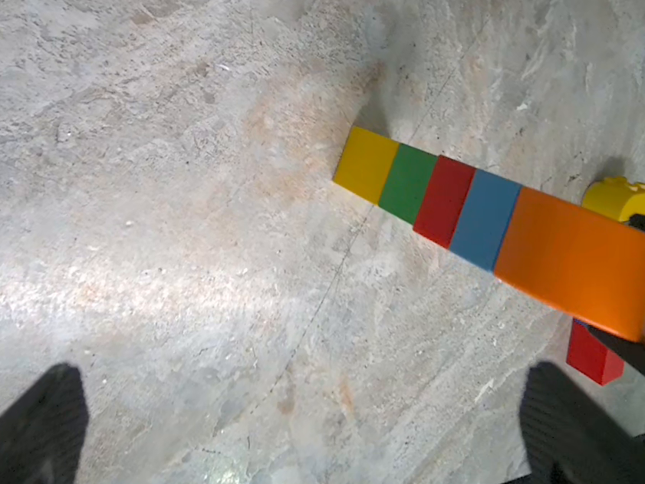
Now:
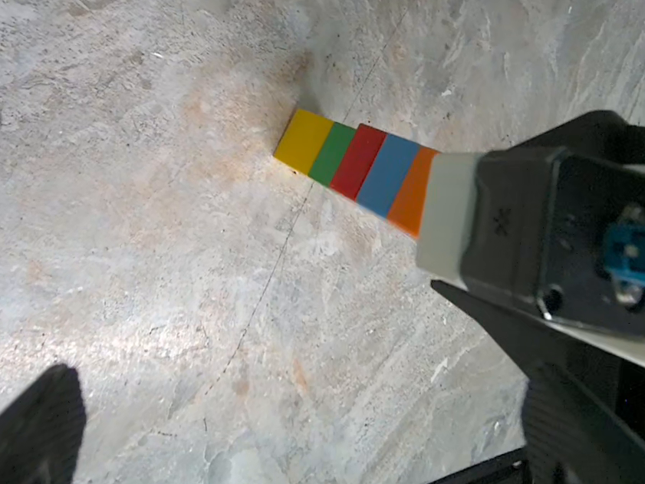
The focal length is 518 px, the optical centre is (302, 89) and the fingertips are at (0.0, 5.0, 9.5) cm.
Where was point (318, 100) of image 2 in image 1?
[387, 115]
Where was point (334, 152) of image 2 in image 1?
[403, 180]
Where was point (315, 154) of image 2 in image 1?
[383, 181]
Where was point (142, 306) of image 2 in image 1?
[193, 327]
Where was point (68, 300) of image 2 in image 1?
[120, 321]
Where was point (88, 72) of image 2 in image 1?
[150, 85]
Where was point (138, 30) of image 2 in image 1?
[204, 39]
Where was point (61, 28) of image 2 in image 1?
[124, 38]
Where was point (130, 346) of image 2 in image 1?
[179, 366]
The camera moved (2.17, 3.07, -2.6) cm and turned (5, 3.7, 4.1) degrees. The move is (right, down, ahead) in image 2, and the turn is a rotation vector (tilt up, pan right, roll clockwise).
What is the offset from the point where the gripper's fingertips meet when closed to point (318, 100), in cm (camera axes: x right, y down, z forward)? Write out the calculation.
In image 1: (387, 115)
Lens distortion: small
Corrected for the turn = (387, 115) rotated by (-5, -3.7, -4.1) degrees = (357, 155)
Disparity in y = 155 - 100 = 55 px
Pixels from centre = 155 - 89 = 66 px
Depth = (focal length * move down - pixels from centre * move ahead) / disparity = (518 * 3.07 - 66 * (-2.6)) / 55 = (1590.26 - (-171.6)) / 55 = 1761.86 / 55 = 32.0 cm
Right of the camera = (x - centre x) * depth / focal length = (318 - 302) * 32.0 / 518 = 1.0 cm
Down from the camera = (y - centre y) * depth / focal length = (100 - 89) * 32.0 / 518 = 0.7 cm
From the fingertips = (right, down, depth) - fingertips = (1.0, 0.7, 32.0) - (0.0, 5.0, 9.5) = (1.0, -4.3, 22.5) cm
Between the fingers? no
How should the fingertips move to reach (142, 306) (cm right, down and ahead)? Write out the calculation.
In image 1: (193, 327)
Lens distortion: small
Corrected for the turn = (193, 327) rotated by (-5, -3.7, -4.1) degrees = (172, 397)
Disparity in y = 397 - 306 = 91 px
Pixels from centre = 397 - 89 = 308 px
Depth = (focal length * move down - pixels from centre * move ahead) / disparity = (518 * 3.07 - 308 * (-2.6)) / 91 = (1590.26 - (-800.8)) / 91 = 2391.06 / 91 = 26.3 cm
Right of the camera ≈ -8.1 cm
Down from the camera ≈ 10.3 cm
From the fingertips = (right, down, depth) - fingertips = (-8.1, 10.3, 26.3) - (0.0, 5.0, 9.5) = (-8.1, 5.3, 16.8) cm
Between the fingers? no
